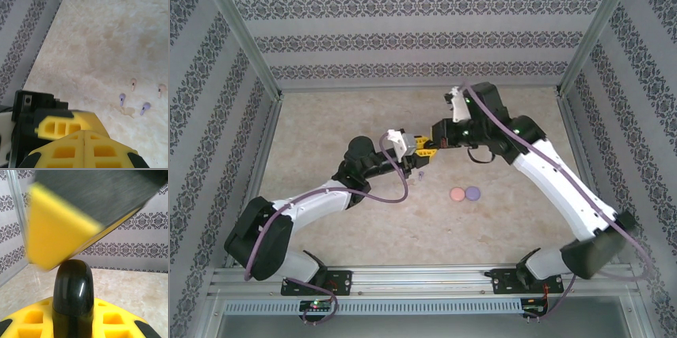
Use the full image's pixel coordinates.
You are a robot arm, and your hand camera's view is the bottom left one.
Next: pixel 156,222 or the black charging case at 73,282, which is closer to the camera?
the black charging case at 73,282
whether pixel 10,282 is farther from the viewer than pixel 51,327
yes
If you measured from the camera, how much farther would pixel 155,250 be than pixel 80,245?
577 millimeters
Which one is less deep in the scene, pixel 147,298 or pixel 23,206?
pixel 147,298
